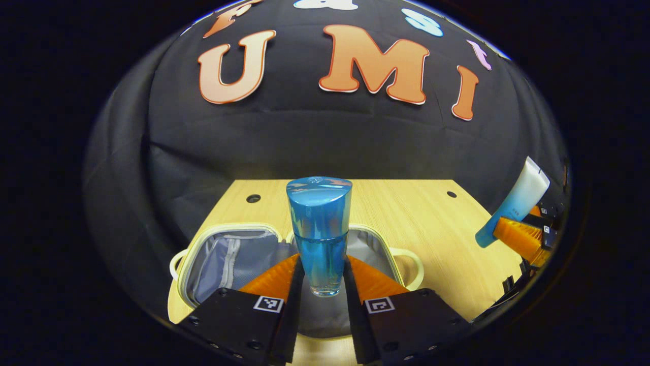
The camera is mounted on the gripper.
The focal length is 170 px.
Relative to the camera, the surface at x=340, y=106 sits at a depth of 0.476 meters.
A string stretched from the surface at x=299, y=245 to the surface at x=199, y=111 would measure 0.678 meters.
In this image, the depth of the surface at x=283, y=65 is roughly 0.360 meters.
